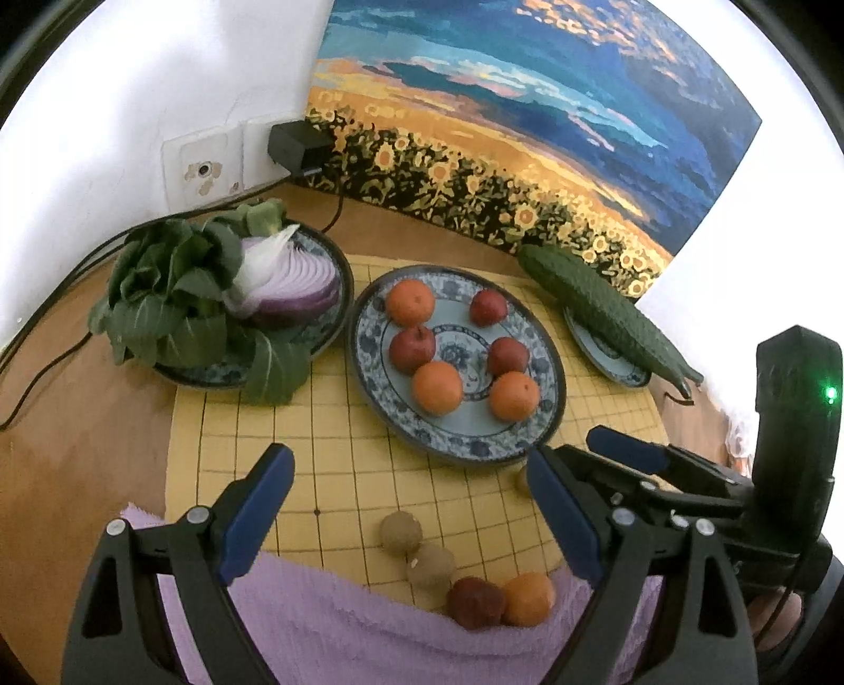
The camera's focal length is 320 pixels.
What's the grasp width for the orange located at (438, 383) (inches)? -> Approximately 1.2 in.
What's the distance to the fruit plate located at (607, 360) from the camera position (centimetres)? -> The camera is 30.5 cm from the fruit plate located at (607, 360).
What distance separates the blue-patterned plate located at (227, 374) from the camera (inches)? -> Somewhere near 7.0 in.
